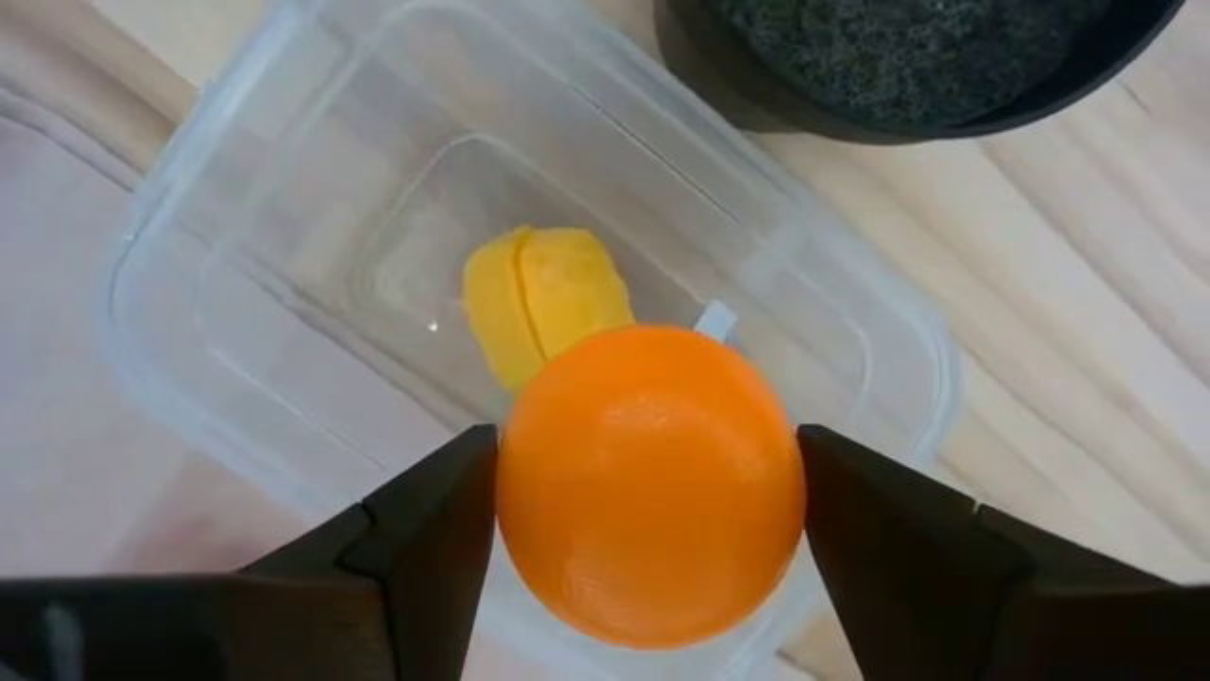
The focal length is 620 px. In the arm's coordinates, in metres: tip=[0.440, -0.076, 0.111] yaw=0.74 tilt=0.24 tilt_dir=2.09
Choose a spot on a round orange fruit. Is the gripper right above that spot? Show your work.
Round orange fruit: pixel (647, 481)
Where the gripper would land: (659, 449)
Offset right in the image ~ -0.005 m
Offset up in the image ~ 0.002 m
Image right, in the arm's axes = (cos(yaw), sin(yaw)) = (cos(0.74), sin(0.74)) = (0.738, 0.674)
Image up, in the arm's axes = (-sin(yaw), cos(yaw)) = (-0.674, 0.738)
Move = offset right * image right + offset up * image up = -0.005 * (0.738, 0.674) + 0.002 * (-0.674, 0.738) = (-0.005, -0.002) m
Goal = tip + move = (0.440, -0.076) + (-0.005, -0.002) = (0.435, -0.078) m
Length of the move = sqrt((-0.005)**2 + (-0.002)**2) = 0.005 m
Lined up (within 0.02 m)? 0.005 < 0.02, so yes
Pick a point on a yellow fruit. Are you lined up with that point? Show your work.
Yellow fruit: pixel (545, 299)
Where the gripper would land: (659, 449)
Offset right in the image ~ -0.022 m
Offset up in the image ~ 0.023 m
Image right, in the arm's axes = (cos(yaw), sin(yaw)) = (cos(0.74), sin(0.74)) = (0.738, 0.674)
Image up, in the arm's axes = (-sin(yaw), cos(yaw)) = (-0.674, 0.738)
Move = offset right * image right + offset up * image up = -0.022 * (0.738, 0.674) + 0.023 * (-0.674, 0.738) = (-0.032, 0.002) m
Goal = tip + move = (0.440, -0.076) + (-0.032, 0.002) = (0.408, -0.074) m
Length of the move = sqrt((-0.032)**2 + 0.002**2) = 0.032 m
Lined up (within 0.02 m)? 0.032 >= 0.02, so no
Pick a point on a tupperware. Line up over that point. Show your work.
Tupperware: pixel (191, 284)
Where the gripper would land: (659, 449)
Offset right in the image ~ -0.142 m
Offset up in the image ~ 0.027 m
Image right, in the arm's axes = (cos(yaw), sin(yaw)) = (cos(0.74), sin(0.74)) = (0.738, 0.674)
Image up, in the arm's axes = (-sin(yaw), cos(yaw)) = (-0.674, 0.738)
Move = offset right * image right + offset up * image up = -0.142 * (0.738, 0.674) + 0.027 * (-0.674, 0.738) = (-0.123, -0.076) m
Goal = tip + move = (0.440, -0.076) + (-0.123, -0.076) = (0.317, -0.152) m
Length of the move = sqrt((-0.123)**2 + (-0.076)**2) = 0.145 m
Lined up before the move (within 0.02 m)? 0.145 >= 0.02, so no
